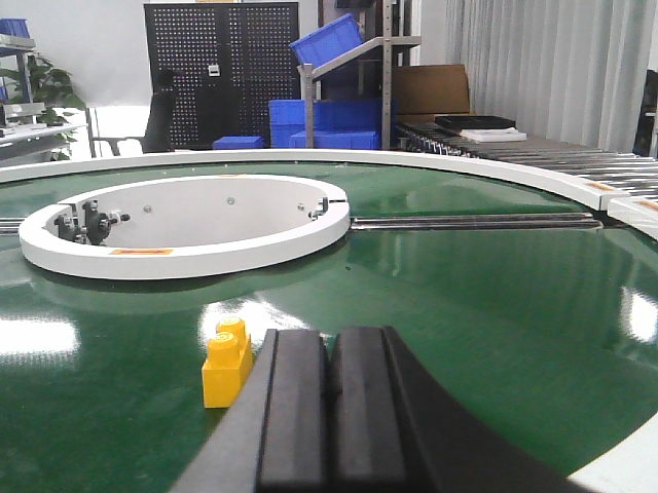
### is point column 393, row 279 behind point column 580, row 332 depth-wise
yes

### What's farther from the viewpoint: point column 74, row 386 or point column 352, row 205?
point column 352, row 205

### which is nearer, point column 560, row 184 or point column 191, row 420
point column 191, row 420

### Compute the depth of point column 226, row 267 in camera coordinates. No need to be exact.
about 70 cm

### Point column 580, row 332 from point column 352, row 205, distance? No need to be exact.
about 64 cm

